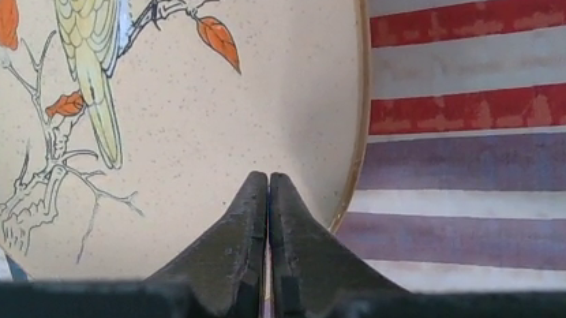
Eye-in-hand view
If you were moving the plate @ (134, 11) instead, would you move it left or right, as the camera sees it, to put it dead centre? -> Right.
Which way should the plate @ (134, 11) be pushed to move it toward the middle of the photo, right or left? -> Right.
